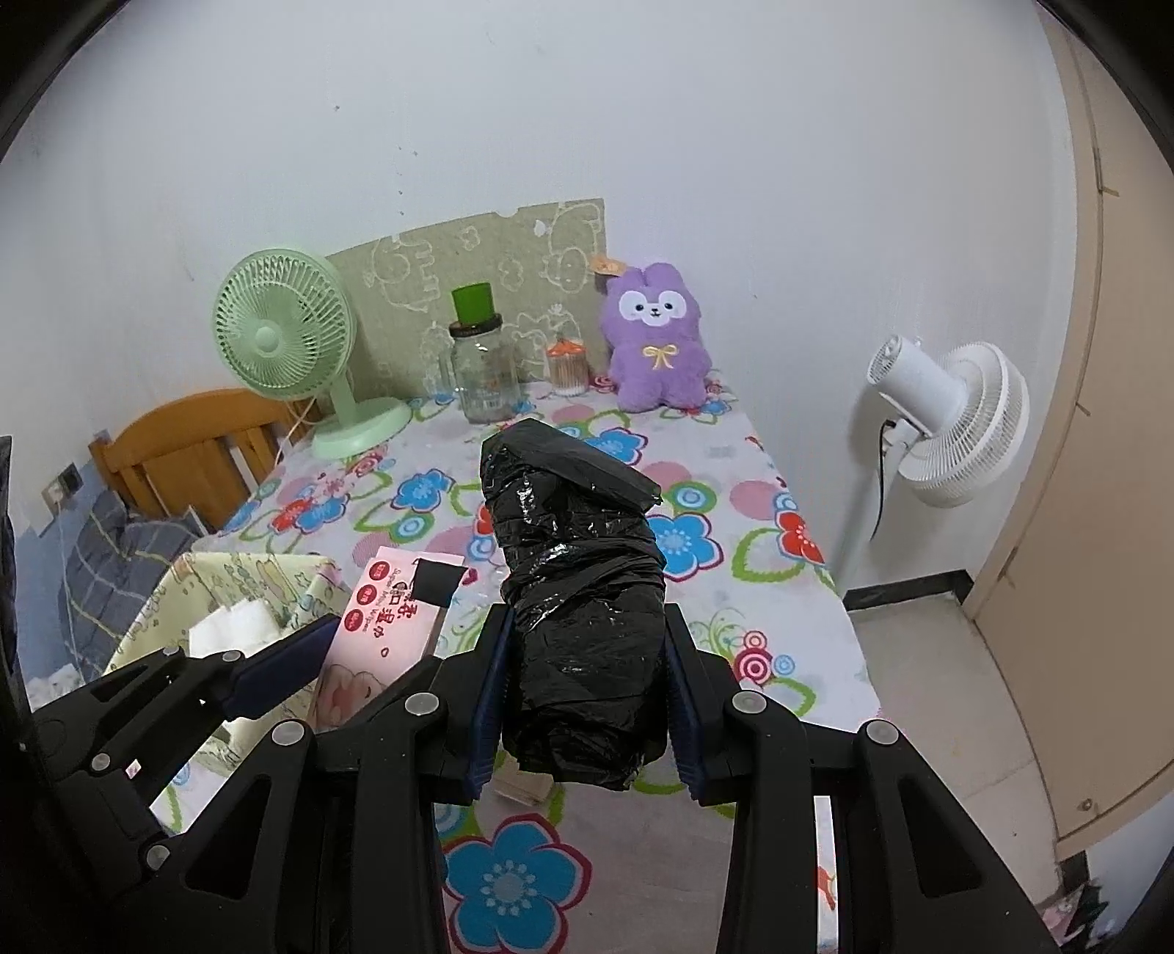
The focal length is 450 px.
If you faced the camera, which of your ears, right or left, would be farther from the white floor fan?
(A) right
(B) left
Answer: A
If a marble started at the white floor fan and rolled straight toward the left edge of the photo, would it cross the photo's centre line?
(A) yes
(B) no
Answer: A
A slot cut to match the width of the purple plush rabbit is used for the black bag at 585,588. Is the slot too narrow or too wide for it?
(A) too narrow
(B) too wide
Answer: B
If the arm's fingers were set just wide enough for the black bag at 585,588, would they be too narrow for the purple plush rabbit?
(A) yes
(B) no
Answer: A
